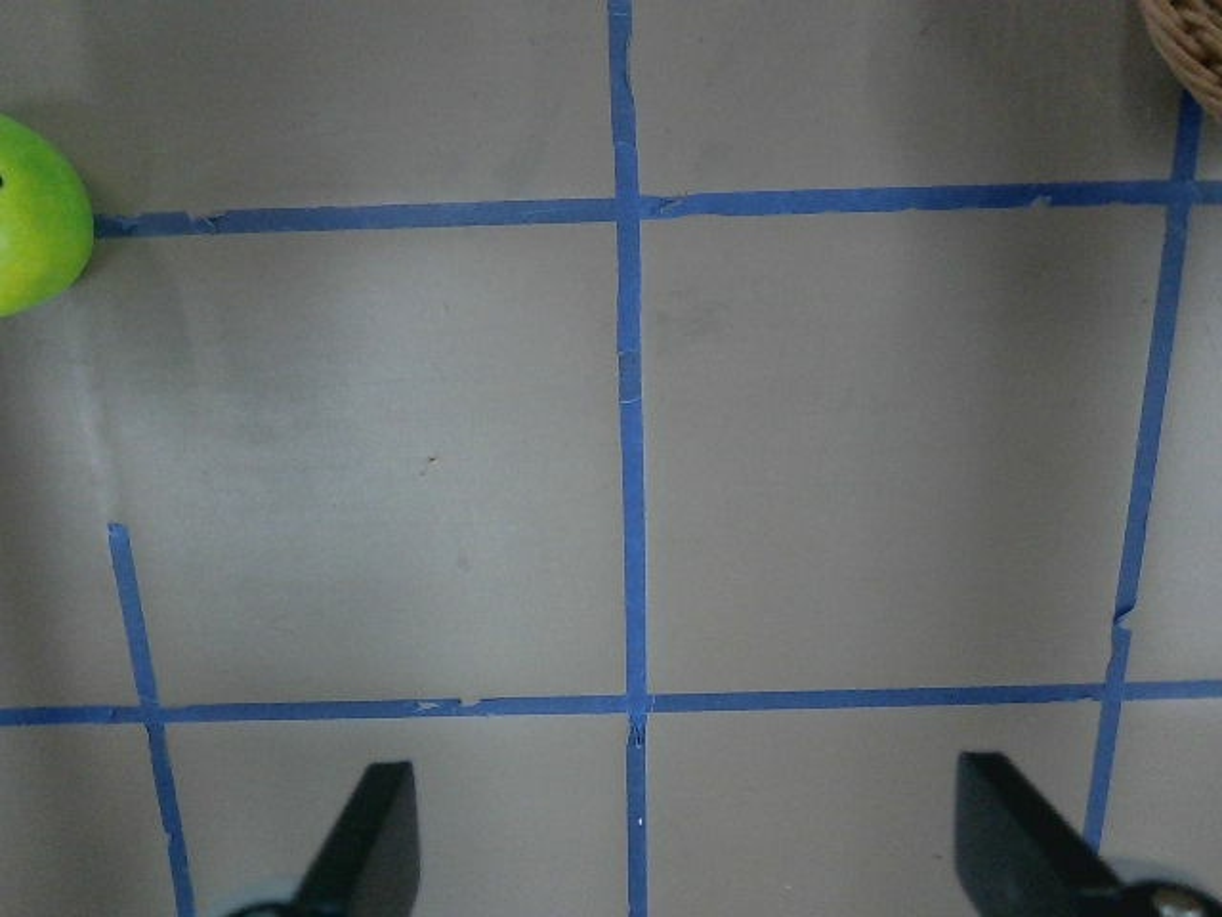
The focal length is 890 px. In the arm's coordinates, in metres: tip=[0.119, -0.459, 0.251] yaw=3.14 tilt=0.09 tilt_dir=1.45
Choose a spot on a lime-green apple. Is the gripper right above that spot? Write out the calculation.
Lime-green apple: pixel (44, 201)
Spot straight below the gripper: (647, 472)
Offset right in the picture ≈ -0.226 m
Offset up in the picture ≈ 0.123 m
Picture right, in the arm's axes = (cos(yaw), sin(yaw)) = (cos(3.14), sin(3.14)) = (-1.000, 0.002)
Picture up, in the arm's axes = (-sin(yaw), cos(yaw)) = (-0.002, -1.000)
Move = offset right · picture right + offset up · picture up = -0.226 · (-1.000, 0.002) + 0.123 · (-0.002, -1.000) = (0.226, -0.123) m
New position = tip + move = (0.119, -0.459) + (0.226, -0.123) = (0.345, -0.582) m
Distance to move = √(0.226² + (-0.123)²) = 0.257 m
Lined up (within 0.02 m)? 0.257 ≥ 0.02, so no
